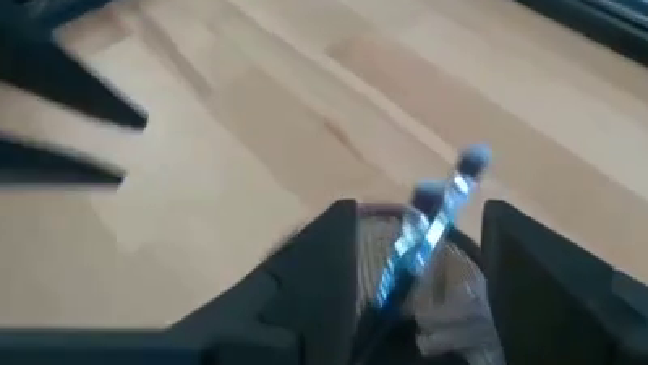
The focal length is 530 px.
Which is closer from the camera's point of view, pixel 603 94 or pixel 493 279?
pixel 493 279

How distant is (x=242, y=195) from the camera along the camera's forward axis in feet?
1.120

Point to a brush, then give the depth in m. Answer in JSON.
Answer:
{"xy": [423, 229], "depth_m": 0.178}

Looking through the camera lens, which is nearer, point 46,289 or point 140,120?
point 140,120

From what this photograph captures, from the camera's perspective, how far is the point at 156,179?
361mm

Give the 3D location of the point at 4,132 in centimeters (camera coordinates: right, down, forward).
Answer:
(-24.1, -3.9, 41.7)

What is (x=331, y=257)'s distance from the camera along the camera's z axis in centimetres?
8.0

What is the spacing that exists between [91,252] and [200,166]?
0.271 feet

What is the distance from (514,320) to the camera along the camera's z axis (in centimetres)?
8.7

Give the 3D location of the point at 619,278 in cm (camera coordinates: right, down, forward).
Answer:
(4.1, 1.3, 7.0)

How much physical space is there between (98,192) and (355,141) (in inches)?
6.85

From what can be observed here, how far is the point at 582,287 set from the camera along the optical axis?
0.067m

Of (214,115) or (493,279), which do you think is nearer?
(493,279)

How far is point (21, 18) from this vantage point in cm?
16.6

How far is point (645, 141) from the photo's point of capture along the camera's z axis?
312 mm

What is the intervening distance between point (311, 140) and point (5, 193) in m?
0.210

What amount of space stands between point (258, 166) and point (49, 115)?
18.4 cm

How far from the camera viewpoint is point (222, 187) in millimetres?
348
